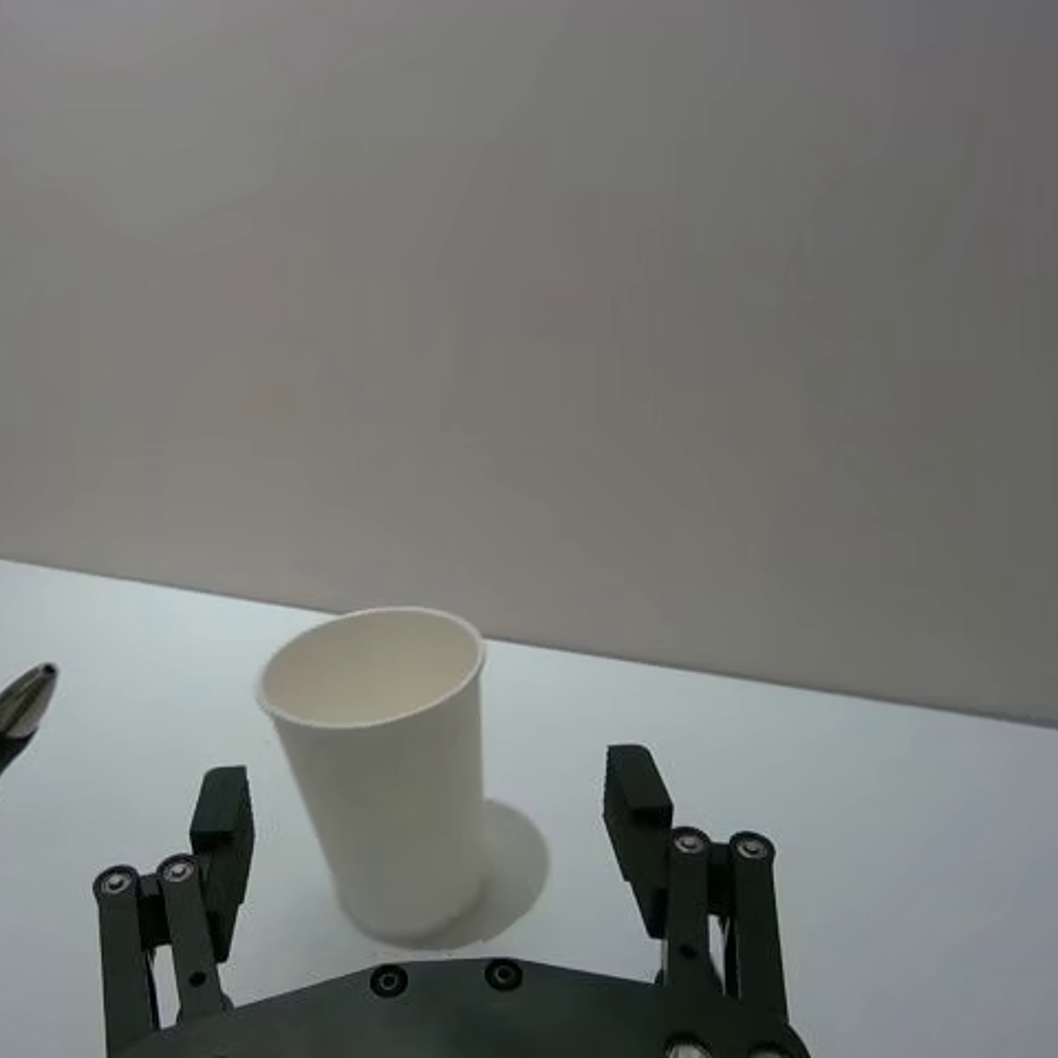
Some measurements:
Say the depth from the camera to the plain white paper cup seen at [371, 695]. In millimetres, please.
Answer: The camera is 370 millimetres from the plain white paper cup seen at [371, 695].
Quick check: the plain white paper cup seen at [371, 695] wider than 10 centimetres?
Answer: Nope.
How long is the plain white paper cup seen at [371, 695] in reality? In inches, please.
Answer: I'd put the plain white paper cup seen at [371, 695] at 5.1 inches.
